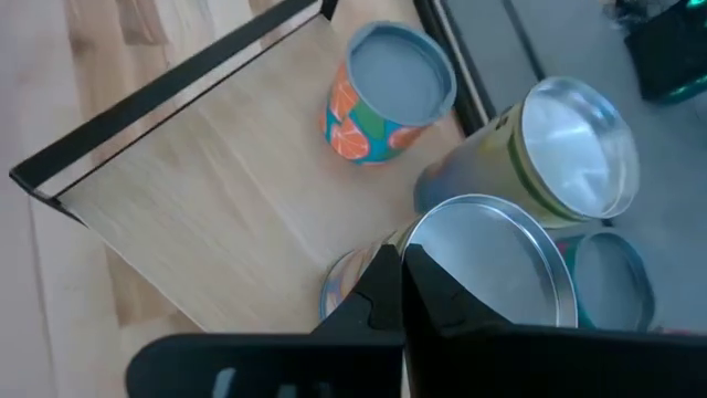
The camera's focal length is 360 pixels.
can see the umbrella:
no
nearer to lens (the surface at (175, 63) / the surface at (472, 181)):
the surface at (472, 181)
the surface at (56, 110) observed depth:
31.6 cm
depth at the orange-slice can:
18.8 cm
